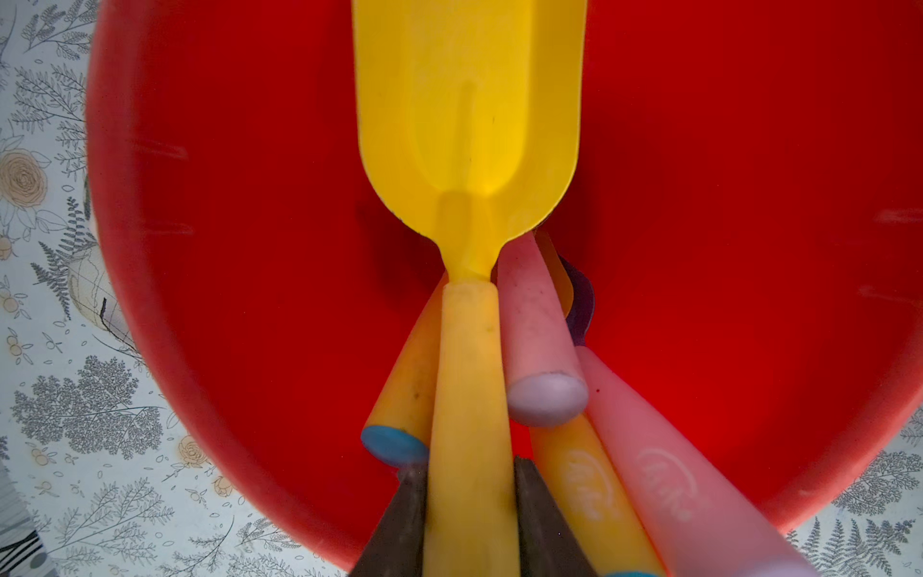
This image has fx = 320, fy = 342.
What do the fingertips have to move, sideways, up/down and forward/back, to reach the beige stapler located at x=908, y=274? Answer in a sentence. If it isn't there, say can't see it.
can't see it
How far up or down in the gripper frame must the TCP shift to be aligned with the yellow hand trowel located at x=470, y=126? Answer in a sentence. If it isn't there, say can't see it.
I'd say 3.3 in up.
